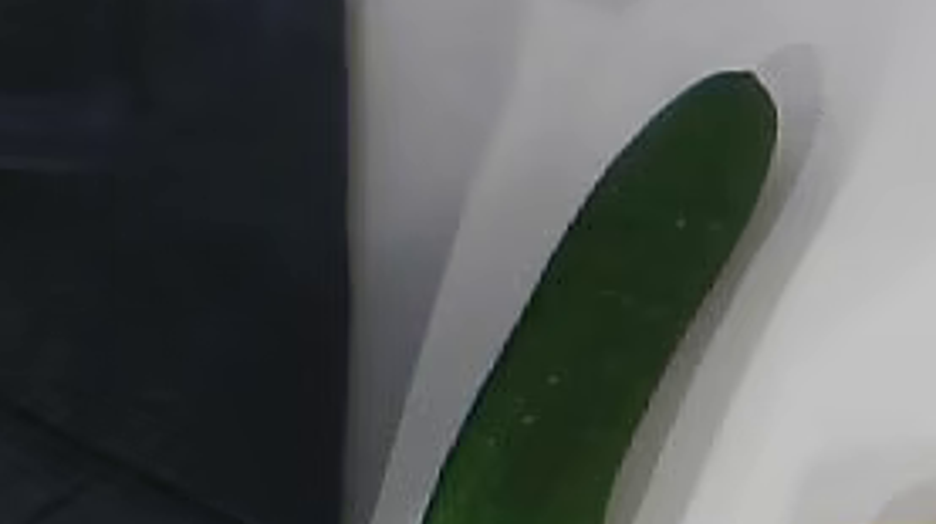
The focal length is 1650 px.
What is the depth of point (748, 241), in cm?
44.2
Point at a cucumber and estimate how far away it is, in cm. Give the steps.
Pixel: (589, 373)
Edge pixels: (507, 340), (646, 403)
Size in the image = sqrt((646 - 507)^2 + (403 - 340)^2) = 153 px
Physical size ≈ 3.9 cm
Depth = focal length * physical size / size in the image = 1650 * 3.9 / 153 = 42.1 cm
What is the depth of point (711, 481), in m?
0.423
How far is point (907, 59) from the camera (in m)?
0.434
